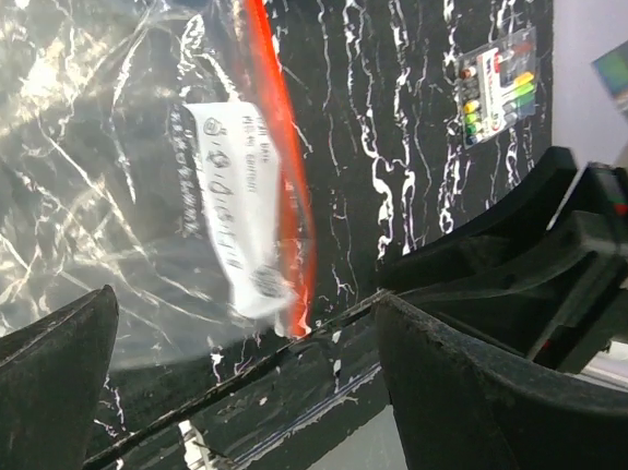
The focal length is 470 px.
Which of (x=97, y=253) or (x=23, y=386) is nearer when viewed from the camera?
(x=23, y=386)

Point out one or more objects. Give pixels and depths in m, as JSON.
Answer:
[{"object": "bag", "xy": [35, 157], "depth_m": 0.249}]

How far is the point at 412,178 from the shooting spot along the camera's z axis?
19.67 inches

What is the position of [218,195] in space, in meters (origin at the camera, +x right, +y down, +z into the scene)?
(-0.067, -0.028, 0.325)

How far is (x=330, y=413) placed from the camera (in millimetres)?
461

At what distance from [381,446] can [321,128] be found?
14.06 inches

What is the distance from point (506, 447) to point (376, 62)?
41.0cm

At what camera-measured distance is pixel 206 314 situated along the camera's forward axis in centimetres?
34.7

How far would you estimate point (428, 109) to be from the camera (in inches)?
19.82

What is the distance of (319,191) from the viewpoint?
411mm

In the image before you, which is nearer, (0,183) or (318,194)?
(0,183)

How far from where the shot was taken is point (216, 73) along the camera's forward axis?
12.78 inches

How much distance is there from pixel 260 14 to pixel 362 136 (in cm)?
14.5

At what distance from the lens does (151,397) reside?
323mm

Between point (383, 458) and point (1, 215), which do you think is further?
point (383, 458)

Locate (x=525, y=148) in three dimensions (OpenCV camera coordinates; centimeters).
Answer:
(27.7, -11.4, 66.6)

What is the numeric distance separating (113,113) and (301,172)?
16.3 centimetres

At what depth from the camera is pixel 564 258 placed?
0.206 metres
